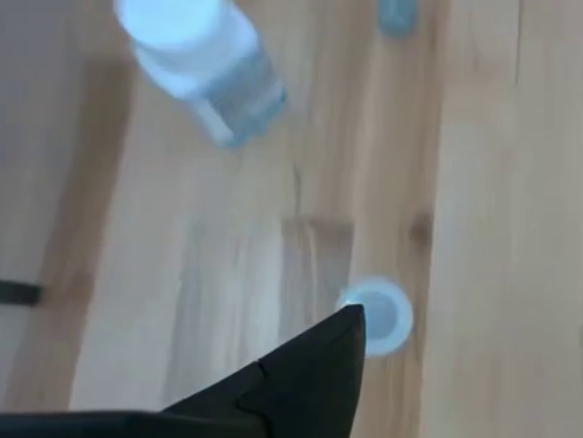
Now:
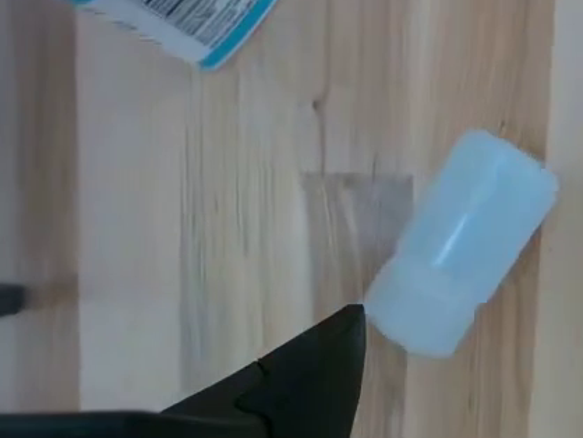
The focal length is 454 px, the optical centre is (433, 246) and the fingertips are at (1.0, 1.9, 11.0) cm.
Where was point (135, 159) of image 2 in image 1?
[161, 200]
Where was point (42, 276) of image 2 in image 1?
[62, 280]
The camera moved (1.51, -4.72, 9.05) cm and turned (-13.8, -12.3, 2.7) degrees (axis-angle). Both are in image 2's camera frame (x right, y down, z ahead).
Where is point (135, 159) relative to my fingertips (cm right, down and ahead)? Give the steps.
Same point in image 1: (161, 200)
Lens distortion: small
With the camera's turn undone = (161, 200) rotated by (13.8, 12.3, -2.7) degrees = (266, 105)
Parallax in x = 266 − 135 = 131 px
Pixels from centre = 266 − 433 = -167 px
Depth = (focal length × move right − pixels from centre × move ahead) / parallax = (454 × 1.51 − (-167) × 9.05) / 131 = (685.54 − (-1511.35)) / 131 = 2196.89 / 131 = 16.8 cm
Right of the camera ≈ -11.2 cm
Down from the camera ≈ -3.3 cm
From the fingertips = (right, down, depth) − fingertips = (-11.2, -3.3, 16.8) − (1.0, 1.9, 11.0) = (-12.2, -5.2, 5.8) cm
Between the fingers? no
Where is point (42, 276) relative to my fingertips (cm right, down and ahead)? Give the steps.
Same point in image 1: (62, 280)
Lens distortion: small
With the camera's turn undone = (62, 280) rotated by (13.8, 12.3, -2.7) degrees = (200, 186)
Parallax in x = 200 − 42 = 158 px
Pixels from centre = 200 − 433 = -233 px
Depth = (focal length × move right − pixels from centre × move ahead) / parallax = (454 × 1.51 − (-233) × 9.05) / 158 = (685.54 − (-2108.65)) / 158 = 2794.19 / 158 = 17.7 cm
Right of the camera ≈ -15.5 cm
Down from the camera ≈ 1.2 cm
From the fingertips = (right, down, depth) − fingertips = (-15.5, 1.2, 17.7) − (1.0, 1.9, 11.0) = (-16.5, -0.7, 6.7) cm
Between the fingers? no
